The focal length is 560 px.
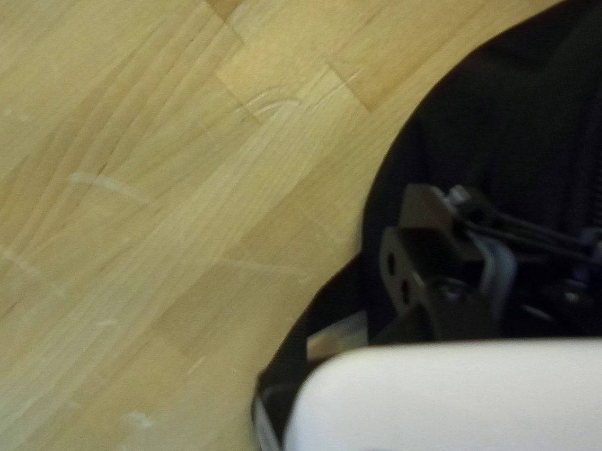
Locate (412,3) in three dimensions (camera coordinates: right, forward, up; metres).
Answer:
(0.043, 0.227, 0.088)

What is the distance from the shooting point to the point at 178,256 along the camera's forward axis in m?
0.223

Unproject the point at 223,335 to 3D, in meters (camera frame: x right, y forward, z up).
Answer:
(-0.033, 0.232, -0.046)

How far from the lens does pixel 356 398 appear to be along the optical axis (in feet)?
0.246

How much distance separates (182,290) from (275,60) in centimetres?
10.0

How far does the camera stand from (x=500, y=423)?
0.073m

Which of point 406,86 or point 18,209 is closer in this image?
point 18,209

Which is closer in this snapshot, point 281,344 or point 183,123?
point 183,123

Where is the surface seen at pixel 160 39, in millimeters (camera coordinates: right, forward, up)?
(-54, 208, 72)

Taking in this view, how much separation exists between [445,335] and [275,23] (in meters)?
0.152

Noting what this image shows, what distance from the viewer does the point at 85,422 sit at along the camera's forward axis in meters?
0.225

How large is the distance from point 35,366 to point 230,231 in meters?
0.098

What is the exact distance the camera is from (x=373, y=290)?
0.775 ft

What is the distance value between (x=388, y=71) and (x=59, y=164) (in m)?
0.136

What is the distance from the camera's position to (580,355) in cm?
8.4

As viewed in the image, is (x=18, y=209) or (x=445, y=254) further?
(x=18, y=209)

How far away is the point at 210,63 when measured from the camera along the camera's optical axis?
0.700 ft

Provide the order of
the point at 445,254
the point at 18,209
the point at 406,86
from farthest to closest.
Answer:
the point at 406,86 → the point at 18,209 → the point at 445,254

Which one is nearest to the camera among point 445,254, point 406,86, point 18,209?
point 445,254

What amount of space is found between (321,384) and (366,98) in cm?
17.0

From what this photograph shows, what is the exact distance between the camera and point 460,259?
4.90 inches

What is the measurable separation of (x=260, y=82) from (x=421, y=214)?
0.330 feet

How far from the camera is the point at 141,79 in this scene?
0.209m
